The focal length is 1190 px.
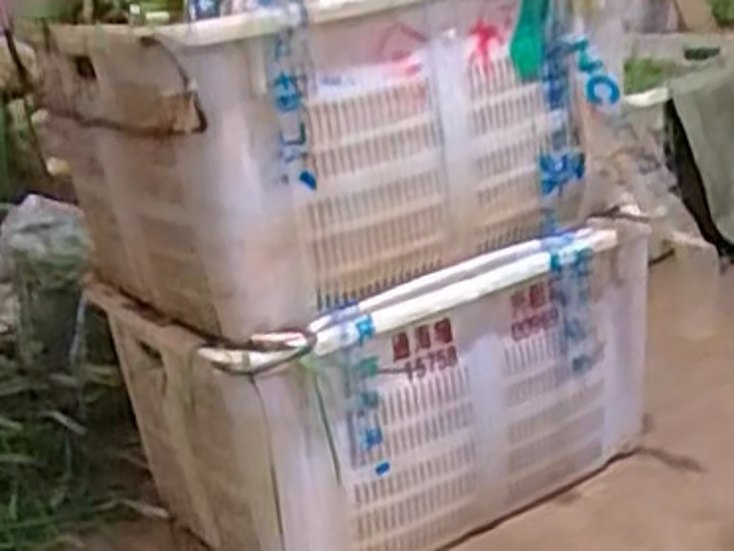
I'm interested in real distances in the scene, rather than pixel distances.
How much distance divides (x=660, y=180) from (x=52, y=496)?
971 mm

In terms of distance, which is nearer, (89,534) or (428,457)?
(428,457)

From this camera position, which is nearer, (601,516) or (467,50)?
(467,50)

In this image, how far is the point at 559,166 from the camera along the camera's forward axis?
4.775 ft

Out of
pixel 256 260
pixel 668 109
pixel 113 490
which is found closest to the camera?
pixel 256 260

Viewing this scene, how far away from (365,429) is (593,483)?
1.412 feet

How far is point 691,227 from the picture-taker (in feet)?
5.027

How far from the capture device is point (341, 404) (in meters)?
1.342

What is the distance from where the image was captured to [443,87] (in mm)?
1299

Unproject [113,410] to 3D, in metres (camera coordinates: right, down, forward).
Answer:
(-0.415, 0.220, 1.945)

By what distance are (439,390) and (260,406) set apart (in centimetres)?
22.7

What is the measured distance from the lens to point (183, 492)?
1599 millimetres

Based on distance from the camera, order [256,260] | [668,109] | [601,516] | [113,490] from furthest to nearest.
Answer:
1. [668,109]
2. [113,490]
3. [601,516]
4. [256,260]

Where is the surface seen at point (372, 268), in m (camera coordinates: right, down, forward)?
(0.007, -0.008, 1.330)

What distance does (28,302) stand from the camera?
1904 mm

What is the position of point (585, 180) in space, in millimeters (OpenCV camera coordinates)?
(276, -120, 1510)

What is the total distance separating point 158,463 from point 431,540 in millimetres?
381

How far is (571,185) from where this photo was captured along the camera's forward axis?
149.9cm

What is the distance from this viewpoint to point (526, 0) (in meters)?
1.359

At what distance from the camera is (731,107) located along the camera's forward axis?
239.8 cm

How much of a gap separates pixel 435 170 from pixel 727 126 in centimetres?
124.6

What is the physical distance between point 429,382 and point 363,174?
28.5 cm

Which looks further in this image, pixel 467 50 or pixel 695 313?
pixel 695 313
